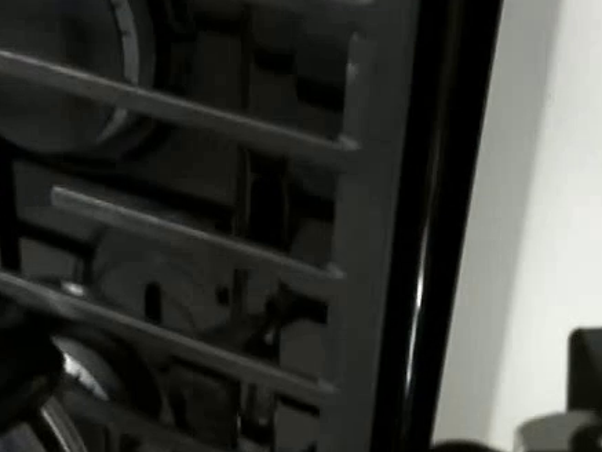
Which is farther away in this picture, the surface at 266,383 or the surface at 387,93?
The surface at 266,383.
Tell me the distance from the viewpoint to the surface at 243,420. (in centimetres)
46.5 centimeters.
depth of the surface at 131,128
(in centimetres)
47.7 centimeters.
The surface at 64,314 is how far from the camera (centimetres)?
46.9 centimeters.
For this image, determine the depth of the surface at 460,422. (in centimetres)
42.5 centimeters.
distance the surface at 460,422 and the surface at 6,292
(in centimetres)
21.5 centimeters.
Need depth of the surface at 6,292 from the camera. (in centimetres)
48.2 centimeters.
